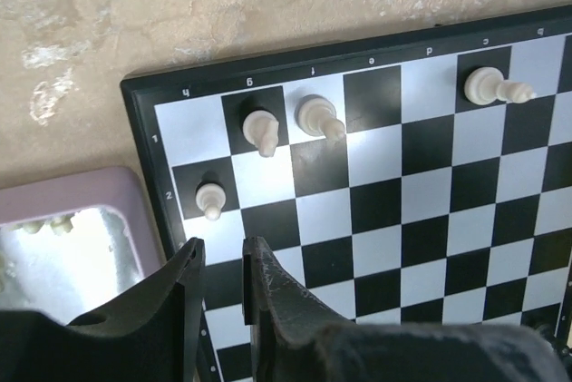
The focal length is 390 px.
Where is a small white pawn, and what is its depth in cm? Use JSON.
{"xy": [488, 87], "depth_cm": 20.1}
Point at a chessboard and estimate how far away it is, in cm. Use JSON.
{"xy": [418, 216], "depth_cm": 23.6}
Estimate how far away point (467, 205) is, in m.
0.239
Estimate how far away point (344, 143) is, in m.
0.212
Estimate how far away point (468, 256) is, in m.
0.254
